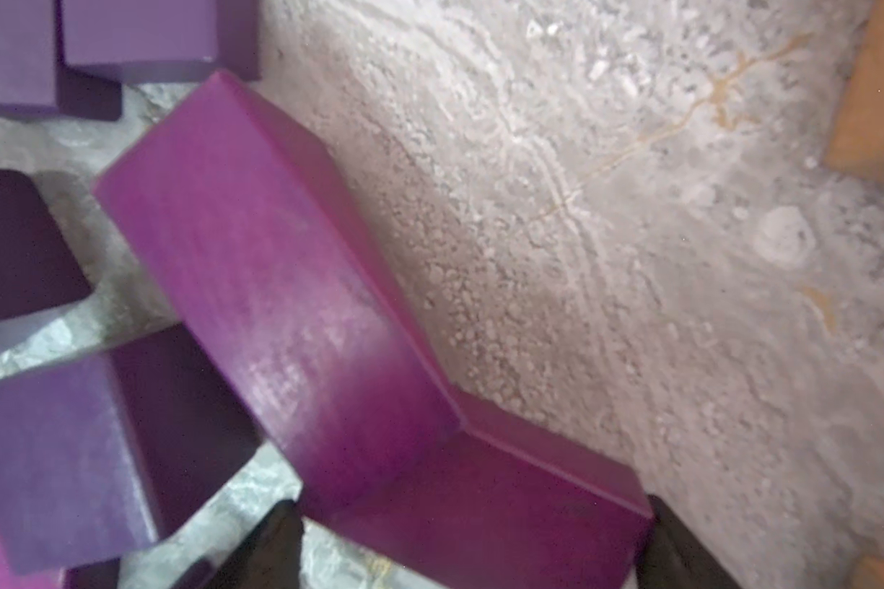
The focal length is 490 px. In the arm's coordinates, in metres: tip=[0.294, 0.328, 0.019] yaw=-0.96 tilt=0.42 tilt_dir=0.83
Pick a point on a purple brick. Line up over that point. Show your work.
Purple brick: at (500, 538)
Where the gripper would land: (462, 527)
Gap right in the image: about 0.007 m
Gap up in the image: about 0.005 m (measured in the arm's xy plane; from this camera angle, the point appears below the landing spot)
Image right, in the arm's axes = (cos(yaw), sin(yaw)) = (cos(-0.96), sin(-0.96)) = (0.574, -0.819)
Image up, in the arm's axes = (-sin(yaw), cos(yaw)) = (0.819, 0.574)
Move = gap right * image right + gap up * image up = 0.007 * (0.574, -0.819) + 0.005 * (0.819, 0.574) = (0.008, -0.003) m
Goal = tip + move = (0.294, 0.328) + (0.008, -0.003) = (0.302, 0.325) m
Distance to move = sqrt(0.008^2 + (-0.003)^2) = 0.009 m
Lined up before the move (within 0.02 m)? 0.009 < 0.02, so yes
